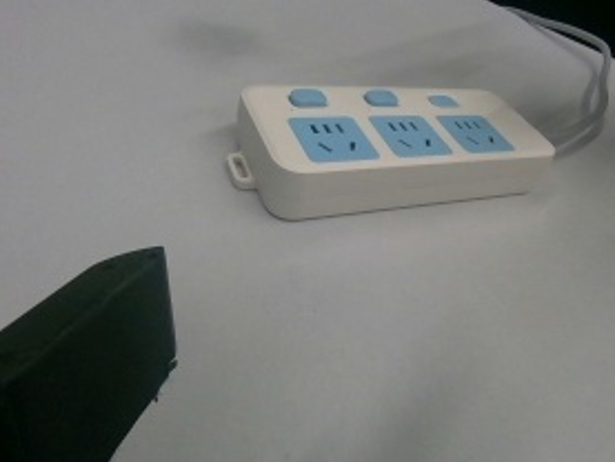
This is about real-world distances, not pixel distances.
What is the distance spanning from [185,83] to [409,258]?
170mm

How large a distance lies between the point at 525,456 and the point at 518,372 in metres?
0.034

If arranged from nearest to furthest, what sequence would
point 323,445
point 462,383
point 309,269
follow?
point 323,445
point 462,383
point 309,269

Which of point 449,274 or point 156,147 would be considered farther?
point 156,147

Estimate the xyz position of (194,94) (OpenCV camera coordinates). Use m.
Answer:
(-0.064, -0.078, 0.283)

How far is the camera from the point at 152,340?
0.275ft

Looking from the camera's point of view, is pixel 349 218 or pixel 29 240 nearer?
pixel 29 240

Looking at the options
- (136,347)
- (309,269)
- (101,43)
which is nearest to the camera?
(136,347)

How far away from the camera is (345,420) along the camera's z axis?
158 mm

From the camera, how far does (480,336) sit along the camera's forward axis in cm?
19.1

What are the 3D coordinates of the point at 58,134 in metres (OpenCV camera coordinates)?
(-0.114, -0.045, 0.237)

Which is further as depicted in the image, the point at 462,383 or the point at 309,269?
the point at 309,269

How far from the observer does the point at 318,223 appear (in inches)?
8.79

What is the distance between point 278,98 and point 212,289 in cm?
10.3

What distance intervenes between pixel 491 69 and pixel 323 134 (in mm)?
246

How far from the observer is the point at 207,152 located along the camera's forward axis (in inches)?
9.75

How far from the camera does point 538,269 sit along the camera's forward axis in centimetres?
22.6

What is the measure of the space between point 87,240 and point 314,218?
0.093 metres

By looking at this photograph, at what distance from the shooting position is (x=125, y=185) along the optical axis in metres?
0.220

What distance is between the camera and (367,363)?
0.175 metres

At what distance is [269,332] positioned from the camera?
0.584 feet

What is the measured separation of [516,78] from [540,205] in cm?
17.6

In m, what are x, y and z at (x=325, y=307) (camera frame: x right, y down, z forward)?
(0.007, 0.030, 0.190)
